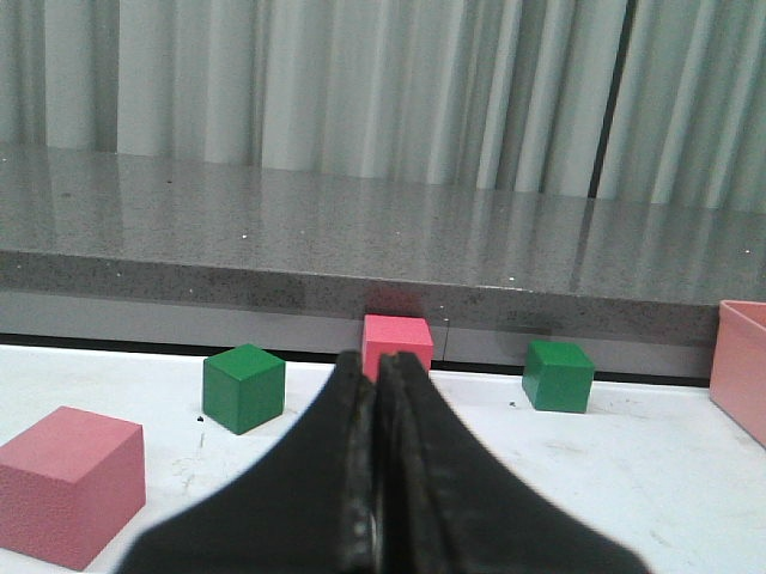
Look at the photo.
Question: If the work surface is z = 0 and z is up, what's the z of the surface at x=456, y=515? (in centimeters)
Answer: 23.1 centimetres.

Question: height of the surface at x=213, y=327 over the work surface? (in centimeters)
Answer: 2.8 centimetres.

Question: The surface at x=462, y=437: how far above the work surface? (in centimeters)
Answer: 22.7 centimetres.

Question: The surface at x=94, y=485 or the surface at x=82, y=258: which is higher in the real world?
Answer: The surface at x=82, y=258.

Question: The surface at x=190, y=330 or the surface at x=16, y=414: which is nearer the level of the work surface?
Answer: The surface at x=16, y=414.

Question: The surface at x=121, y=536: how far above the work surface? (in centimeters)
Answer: 0.0 centimetres.

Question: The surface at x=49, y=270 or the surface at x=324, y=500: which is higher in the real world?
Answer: The surface at x=324, y=500.

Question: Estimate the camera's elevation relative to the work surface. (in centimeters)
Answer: 27.6 centimetres.

